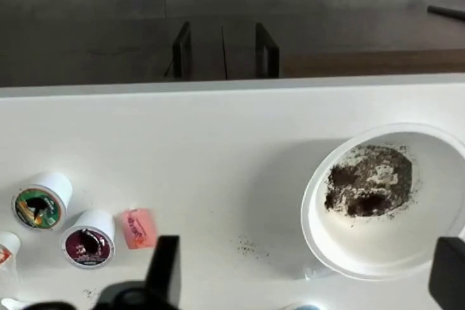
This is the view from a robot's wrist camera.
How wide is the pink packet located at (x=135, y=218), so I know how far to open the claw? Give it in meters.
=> 0.031 meters
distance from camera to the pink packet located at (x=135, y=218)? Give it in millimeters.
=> 459 millimeters
